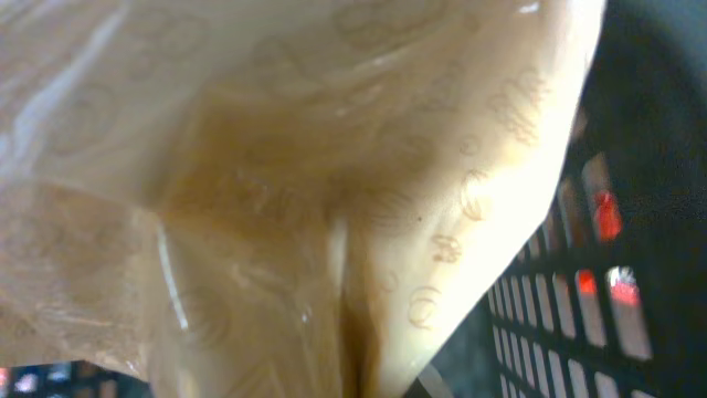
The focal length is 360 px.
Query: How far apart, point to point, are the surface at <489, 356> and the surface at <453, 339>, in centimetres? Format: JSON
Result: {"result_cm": 3.1}
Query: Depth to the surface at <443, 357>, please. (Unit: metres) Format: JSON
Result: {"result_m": 0.298}
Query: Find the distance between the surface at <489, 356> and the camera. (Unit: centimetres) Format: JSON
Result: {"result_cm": 29.2}
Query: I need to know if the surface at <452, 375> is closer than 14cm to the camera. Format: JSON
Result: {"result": false}
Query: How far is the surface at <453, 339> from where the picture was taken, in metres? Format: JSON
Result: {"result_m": 0.299}
